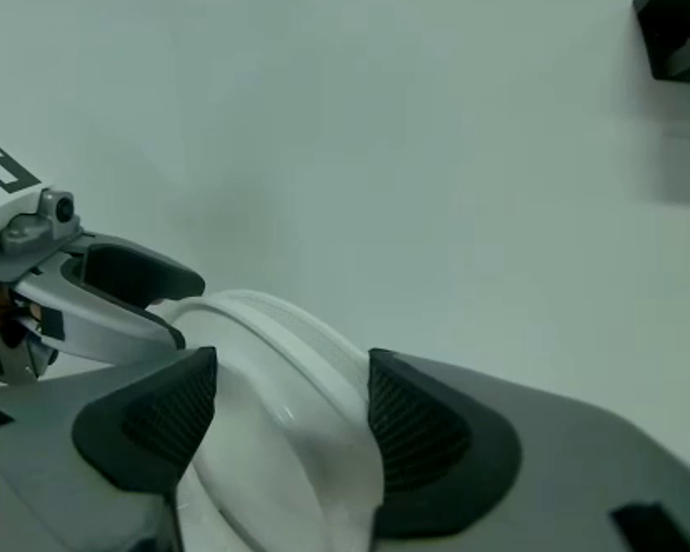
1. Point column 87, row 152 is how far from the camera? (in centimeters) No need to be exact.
37 cm
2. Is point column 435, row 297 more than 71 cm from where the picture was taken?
no
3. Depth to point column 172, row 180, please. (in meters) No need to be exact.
0.46 m
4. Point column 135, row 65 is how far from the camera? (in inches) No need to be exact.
14 in
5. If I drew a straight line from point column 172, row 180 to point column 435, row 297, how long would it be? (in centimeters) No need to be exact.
59 cm
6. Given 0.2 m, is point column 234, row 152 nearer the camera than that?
no
